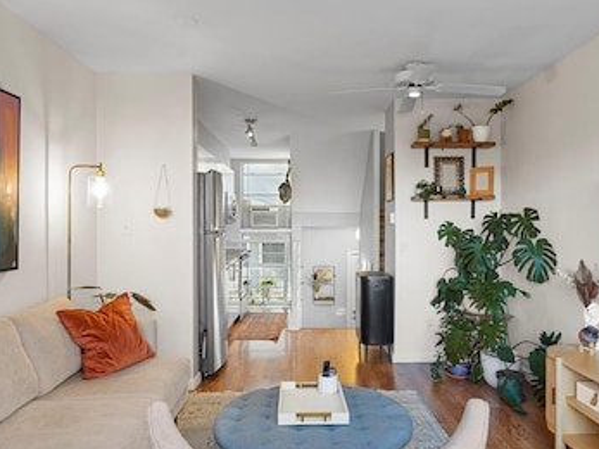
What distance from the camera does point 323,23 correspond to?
3200mm

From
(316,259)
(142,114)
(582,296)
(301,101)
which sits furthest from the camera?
(316,259)

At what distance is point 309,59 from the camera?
3892 mm

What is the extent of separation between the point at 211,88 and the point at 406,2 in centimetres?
238

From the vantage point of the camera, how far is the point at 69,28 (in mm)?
3362

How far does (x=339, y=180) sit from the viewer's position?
7.47 metres

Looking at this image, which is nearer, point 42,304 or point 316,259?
point 42,304

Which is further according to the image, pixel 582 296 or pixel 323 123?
pixel 323 123

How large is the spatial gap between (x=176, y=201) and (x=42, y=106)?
123cm

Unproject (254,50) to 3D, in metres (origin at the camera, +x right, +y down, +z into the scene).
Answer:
(-0.32, -1.26, 3.72)

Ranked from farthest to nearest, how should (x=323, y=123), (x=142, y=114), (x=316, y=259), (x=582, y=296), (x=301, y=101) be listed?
(x=316, y=259), (x=323, y=123), (x=301, y=101), (x=142, y=114), (x=582, y=296)

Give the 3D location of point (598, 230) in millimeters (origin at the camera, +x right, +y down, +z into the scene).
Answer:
(2044, 43, 3391)

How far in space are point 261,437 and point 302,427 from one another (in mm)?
203

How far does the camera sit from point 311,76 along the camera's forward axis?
171 inches

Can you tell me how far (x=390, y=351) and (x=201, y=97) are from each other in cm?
330

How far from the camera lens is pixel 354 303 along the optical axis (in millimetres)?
7662

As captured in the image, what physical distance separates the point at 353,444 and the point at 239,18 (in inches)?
98.9

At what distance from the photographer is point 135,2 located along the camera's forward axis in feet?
9.72

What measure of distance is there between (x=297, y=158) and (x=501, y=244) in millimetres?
3548

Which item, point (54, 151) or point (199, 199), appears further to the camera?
point (199, 199)

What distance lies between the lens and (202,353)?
4.54m

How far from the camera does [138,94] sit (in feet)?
14.2

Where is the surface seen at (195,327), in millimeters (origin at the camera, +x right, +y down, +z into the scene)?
(-881, 883, 4327)
